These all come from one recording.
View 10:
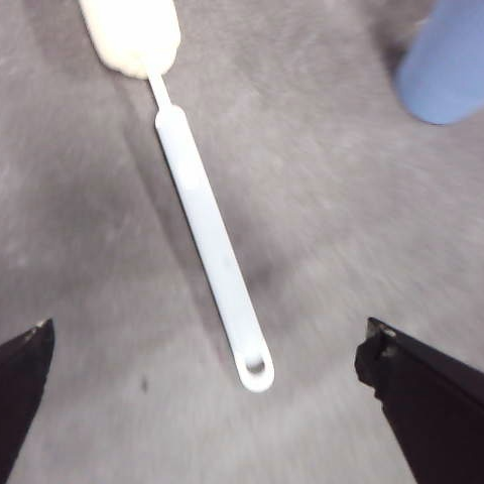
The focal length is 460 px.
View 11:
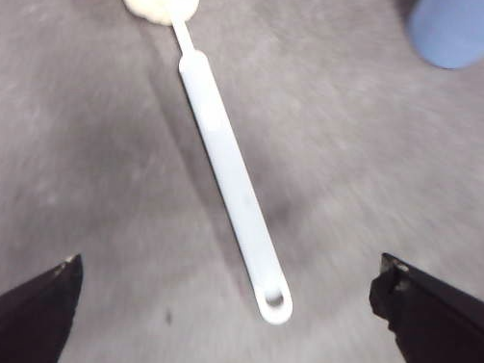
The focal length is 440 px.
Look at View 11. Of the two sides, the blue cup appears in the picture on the right.
